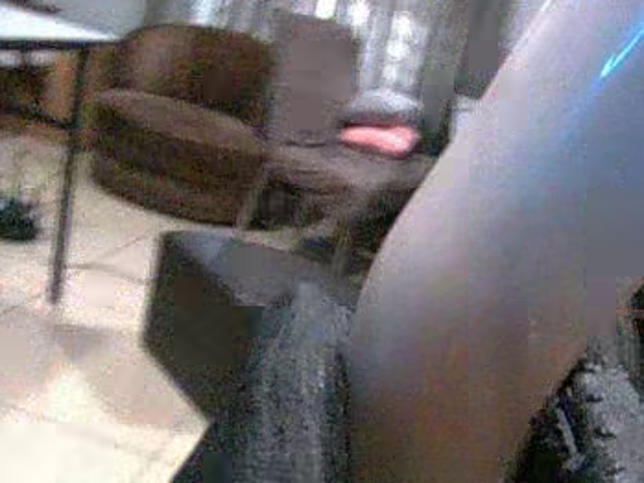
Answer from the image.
Q1. Tell me the distance from the viewpoint to the surface at [436, 421].
A1. About 69 mm.

Q2. How much distance separates the camera from the surface at [419, 209]?
A2. About 74 mm.

Q3. how far away is the surface at [436, 421] from the surface at [536, 384]
A3. About 10 mm.

Q4. Depth to the surface at [604, 50], please.
A4. About 64 mm.

Q5. the depth at the surface at [609, 13]?
A5. About 65 mm.

